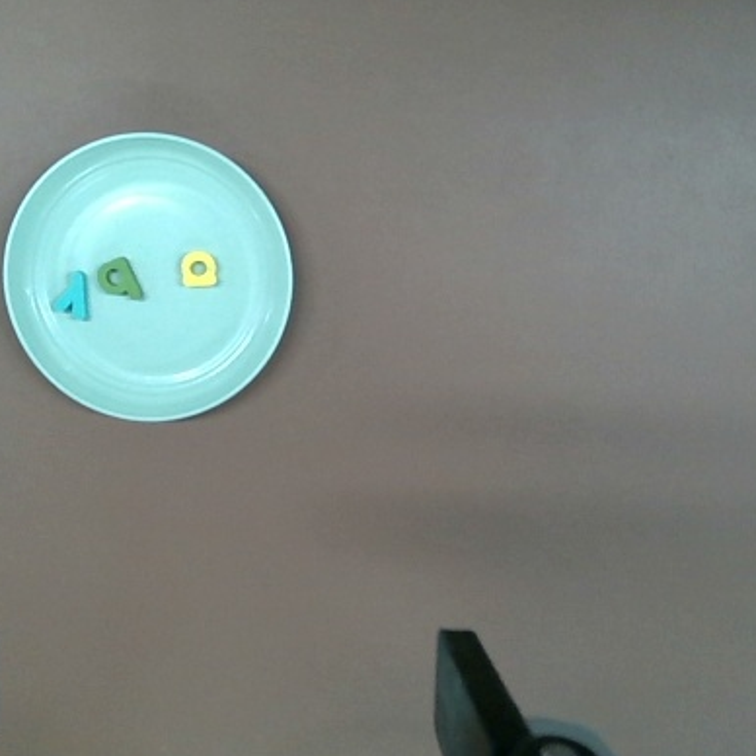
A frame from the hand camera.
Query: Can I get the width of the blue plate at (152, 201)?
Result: 7.8 inches
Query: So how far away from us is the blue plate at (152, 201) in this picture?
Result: 20.8 inches
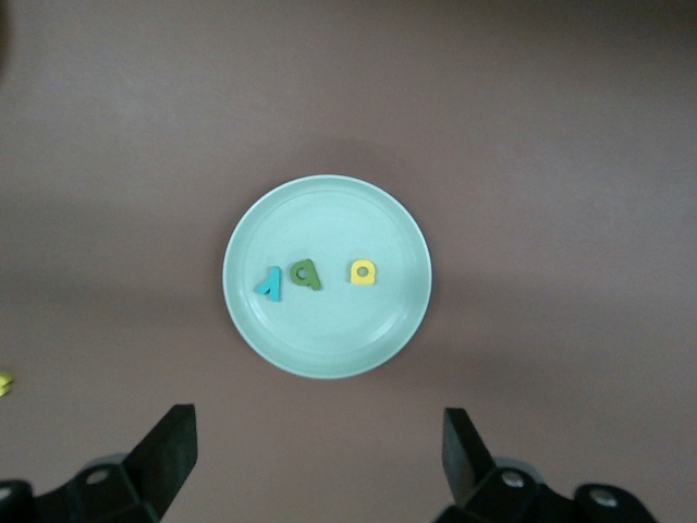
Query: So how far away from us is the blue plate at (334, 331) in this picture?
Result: 17.0 inches
